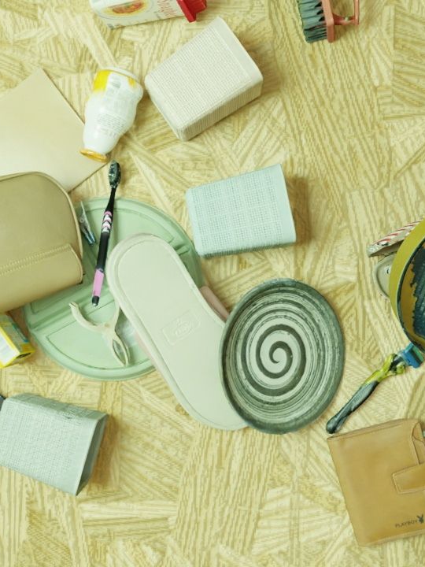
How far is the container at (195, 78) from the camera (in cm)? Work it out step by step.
Edge pixels: (159, 111), (246, 50)
Actual span ~ 12.5 cm
Span in pixels = sqrt((246 - 159)**2 + (111 - 50)**2) = 106 px
Focal length ~ 720 px
Distance from the camera = focal length * actual span / span in pixels = 720 * 12.5 / 106 = 84.9 cm
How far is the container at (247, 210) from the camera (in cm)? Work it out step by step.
Edge pixels: (190, 224), (290, 203)
Actual span ~ 11.9 cm
Span in pixels = sqrt((290 - 190)**2 + (224 - 203)**2) = 102 px
Distance from the camera = focal length * actual span / span in pixels = 720 * 11.9 / 102 = 84.0 cm
